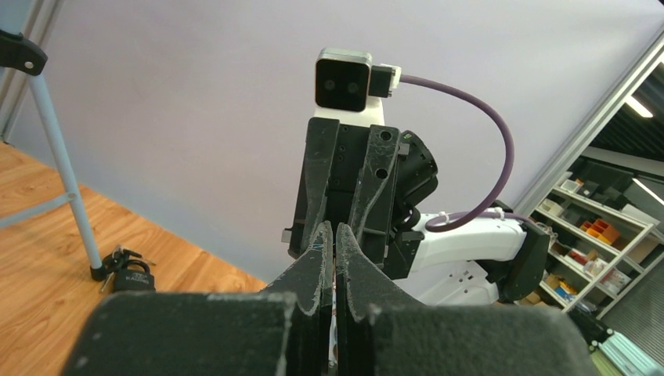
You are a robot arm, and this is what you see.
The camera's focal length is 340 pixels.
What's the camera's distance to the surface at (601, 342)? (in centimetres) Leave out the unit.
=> 342.2
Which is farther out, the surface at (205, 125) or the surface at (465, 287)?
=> surface at (205, 125)
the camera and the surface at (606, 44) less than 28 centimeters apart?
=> Nope.
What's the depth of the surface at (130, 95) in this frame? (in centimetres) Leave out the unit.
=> 67.3
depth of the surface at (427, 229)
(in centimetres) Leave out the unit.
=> 40.2
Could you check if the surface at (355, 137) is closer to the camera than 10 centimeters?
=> Nope.
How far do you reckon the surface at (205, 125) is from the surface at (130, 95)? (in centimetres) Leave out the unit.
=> 15.5
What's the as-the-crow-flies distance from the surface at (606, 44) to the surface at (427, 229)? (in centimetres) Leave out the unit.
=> 64.2
